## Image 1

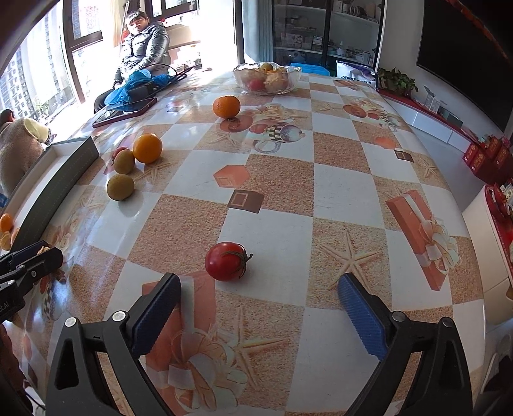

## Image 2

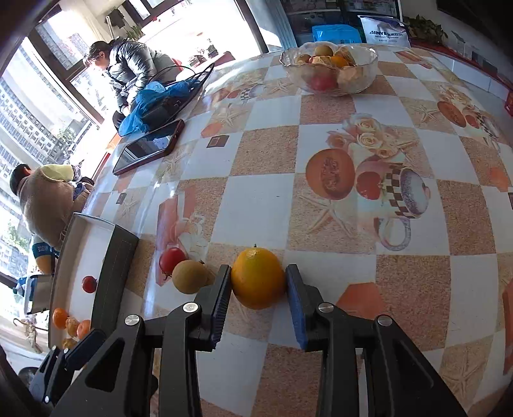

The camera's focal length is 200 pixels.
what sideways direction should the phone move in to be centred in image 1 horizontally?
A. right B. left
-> A
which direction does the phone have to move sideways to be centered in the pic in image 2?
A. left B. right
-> B
